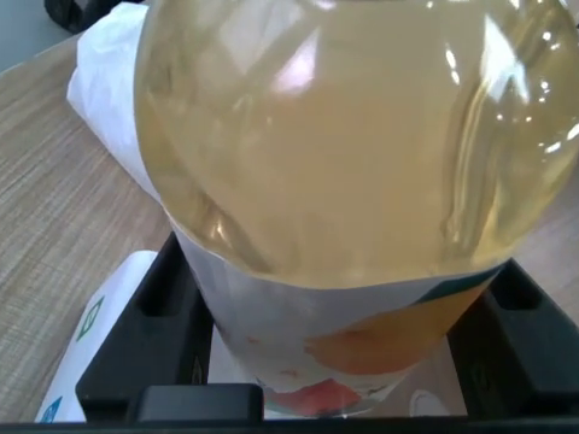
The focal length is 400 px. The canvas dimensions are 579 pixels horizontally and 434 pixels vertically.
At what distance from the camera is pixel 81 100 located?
272mm

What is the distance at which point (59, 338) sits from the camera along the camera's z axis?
17.5 centimetres

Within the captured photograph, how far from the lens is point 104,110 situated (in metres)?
0.250

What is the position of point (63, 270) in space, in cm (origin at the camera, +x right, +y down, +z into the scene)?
(-11.3, 2.7, 19.6)

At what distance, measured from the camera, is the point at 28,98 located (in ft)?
0.850

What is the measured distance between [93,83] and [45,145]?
53 millimetres

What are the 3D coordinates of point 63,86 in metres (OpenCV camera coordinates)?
(-0.167, -0.097, 0.289)

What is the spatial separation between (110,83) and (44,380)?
177mm

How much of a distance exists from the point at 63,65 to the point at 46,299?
0.684 ft

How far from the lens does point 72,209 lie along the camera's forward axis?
22.5 cm

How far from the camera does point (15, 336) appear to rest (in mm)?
164

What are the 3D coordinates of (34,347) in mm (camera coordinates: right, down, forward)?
(-108, 56, 166)

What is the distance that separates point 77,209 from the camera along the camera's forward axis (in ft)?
0.742

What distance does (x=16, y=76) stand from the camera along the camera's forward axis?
0.875 feet

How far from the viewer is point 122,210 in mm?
247
